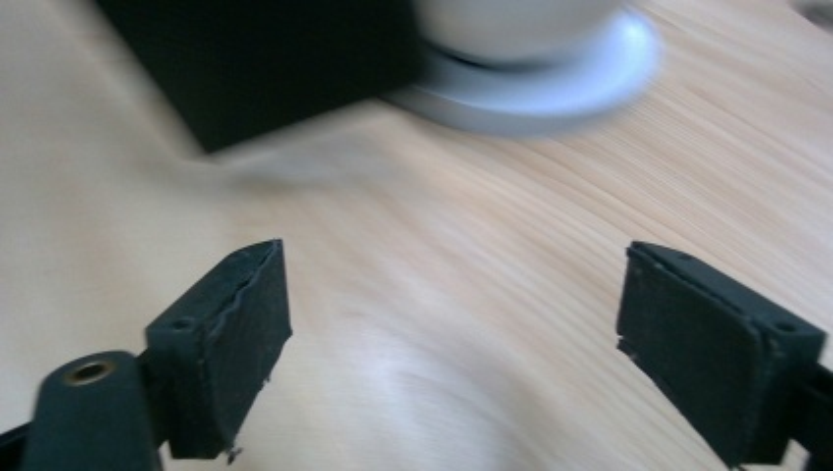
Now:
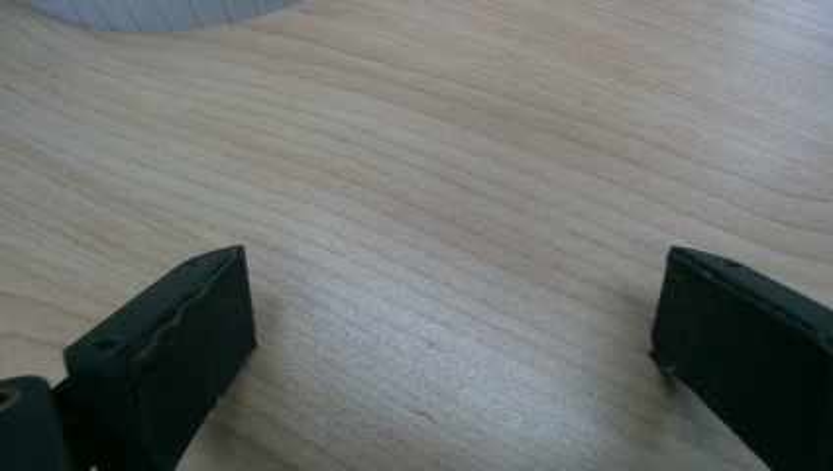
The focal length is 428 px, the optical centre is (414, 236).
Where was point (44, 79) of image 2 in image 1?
[386, 145]
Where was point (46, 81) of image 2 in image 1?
[387, 147]
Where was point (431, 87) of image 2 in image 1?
[655, 229]
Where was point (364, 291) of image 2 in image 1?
[599, 363]
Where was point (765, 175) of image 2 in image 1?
out of view
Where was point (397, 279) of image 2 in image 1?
[623, 363]
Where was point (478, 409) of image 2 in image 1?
out of view
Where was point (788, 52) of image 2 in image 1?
out of view
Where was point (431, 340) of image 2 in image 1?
[645, 414]
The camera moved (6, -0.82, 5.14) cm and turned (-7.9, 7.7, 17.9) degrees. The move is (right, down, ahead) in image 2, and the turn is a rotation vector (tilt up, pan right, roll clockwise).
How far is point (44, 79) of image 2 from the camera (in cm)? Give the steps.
Match in image 1: (386, 145)
Lens distortion: small
Corrected for the turn = (386, 145) rotated by (7.9, -7.7, -17.9) degrees = (288, 102)
Parallax in x = 288 − 44 = 244 px
Pixels from centre = 288 − 414 = -126 px
Depth = (focal length × move right − pixels from centre × move ahead) / parallax = (428 × 6 − (-126) × 5.14) / 244 = (2568 − (-647.64)) / 244 = 3215.64 / 244 = 13.2 cm
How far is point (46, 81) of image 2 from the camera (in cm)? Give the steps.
Match in image 1: (387, 147)
Lens distortion: small
Corrected for the turn = (387, 147) rotated by (7.9, -7.7, -17.9) degrees = (290, 104)
Parallax in x = 290 − 46 = 244 px
Pixels from centre = 290 − 414 = -124 px
Depth = (focal length × move right − pixels from centre × move ahead) / parallax = (428 × 6 − (-124) × 5.14) / 244 = (2568 − (-637.36)) / 244 = 3205.36 / 244 = 13.1 cm
